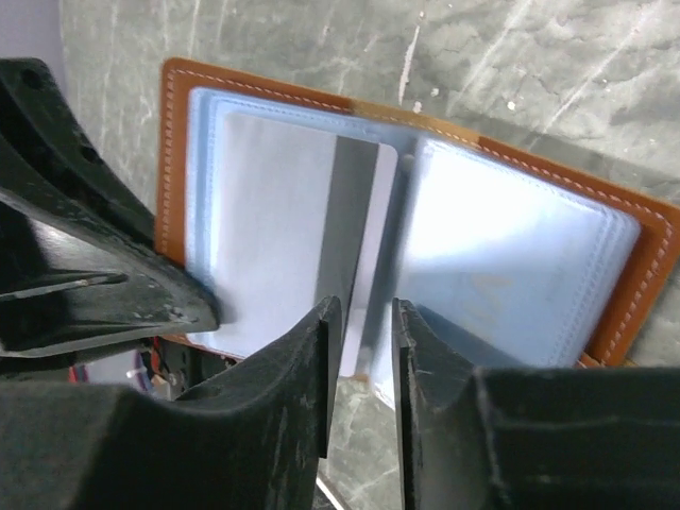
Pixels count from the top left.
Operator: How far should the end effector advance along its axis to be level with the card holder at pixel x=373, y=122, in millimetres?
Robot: 35 mm
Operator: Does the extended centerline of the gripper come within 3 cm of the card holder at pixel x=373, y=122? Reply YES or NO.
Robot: NO
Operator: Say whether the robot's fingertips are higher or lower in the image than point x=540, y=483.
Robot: higher
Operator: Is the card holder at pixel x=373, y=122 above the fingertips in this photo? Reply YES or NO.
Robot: YES
